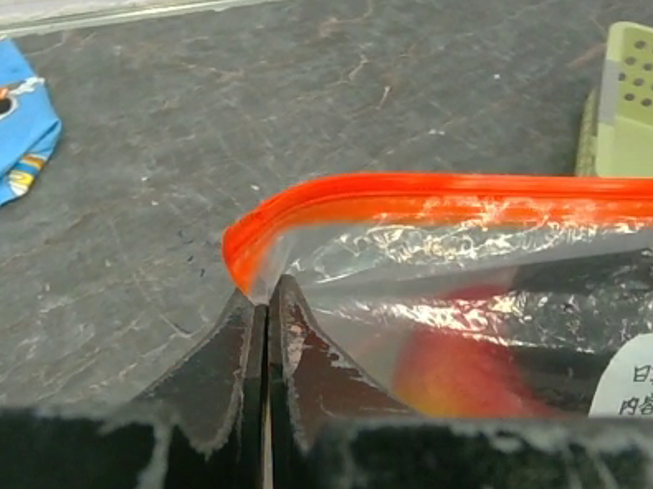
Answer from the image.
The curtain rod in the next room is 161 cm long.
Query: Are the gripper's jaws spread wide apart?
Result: No, they're nearly closed together.
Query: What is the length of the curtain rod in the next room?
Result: The curtain rod in the next room is 161 cm long.
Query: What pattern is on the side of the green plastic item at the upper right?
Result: Rows of small round holes
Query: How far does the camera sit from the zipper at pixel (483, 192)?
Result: Its depth is about 16.6 centimetres.
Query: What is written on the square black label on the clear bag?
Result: The label is white and rounded, not square and black.
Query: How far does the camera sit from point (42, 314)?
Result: Roughly 37.5 centimetres from the viewpoint.
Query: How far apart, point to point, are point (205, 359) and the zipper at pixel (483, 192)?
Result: Looks like 9.5 centimetres.
